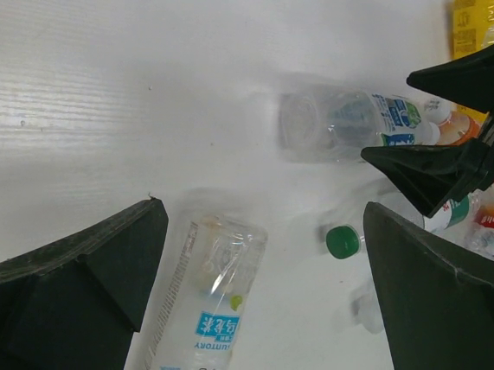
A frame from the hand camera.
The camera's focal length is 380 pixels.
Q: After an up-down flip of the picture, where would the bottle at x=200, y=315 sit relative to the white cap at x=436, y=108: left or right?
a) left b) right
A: a)
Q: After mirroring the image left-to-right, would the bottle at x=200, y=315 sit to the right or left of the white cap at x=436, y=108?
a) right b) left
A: a)
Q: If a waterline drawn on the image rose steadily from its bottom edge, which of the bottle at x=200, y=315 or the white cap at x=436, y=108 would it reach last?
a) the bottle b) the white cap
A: b)
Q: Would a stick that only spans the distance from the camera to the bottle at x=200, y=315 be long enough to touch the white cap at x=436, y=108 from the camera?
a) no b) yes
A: a)
